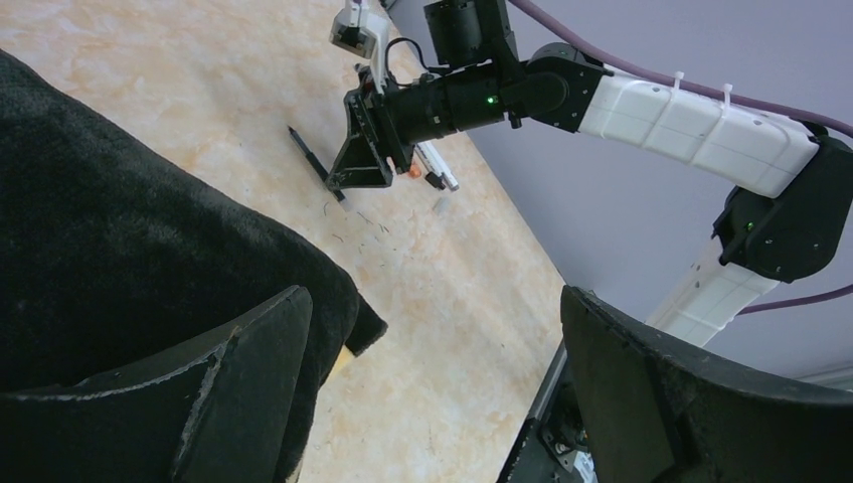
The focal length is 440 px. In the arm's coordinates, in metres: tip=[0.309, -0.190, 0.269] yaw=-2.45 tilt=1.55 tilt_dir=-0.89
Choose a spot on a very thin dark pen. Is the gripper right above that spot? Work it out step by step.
Very thin dark pen: at (294, 135)
Where the gripper would land: (201, 445)
Offset right in the picture ≈ -0.009 m (measured in the arm's xy plane; from this camera angle, the point appears right of the landing spot)
Offset up in the picture ≈ 0.331 m
Picture right, in the arm's axes = (cos(yaw), sin(yaw)) = (cos(-2.45), sin(-2.45)) = (-0.770, -0.638)
Picture up, in the arm's axes = (-sin(yaw), cos(yaw)) = (0.638, -0.770)
Move = offset right × picture right + offset up × picture up = -0.009 × (-0.770, -0.638) + 0.331 × (0.638, -0.770) = (0.218, -0.249) m
New position = tip + move = (0.309, -0.190) + (0.218, -0.249) = (0.527, -0.439) m
Length of the move = √(0.218² + (-0.249)²) = 0.331 m
Lined up (within 0.02 m)? 0.331 ≥ 0.02, so no
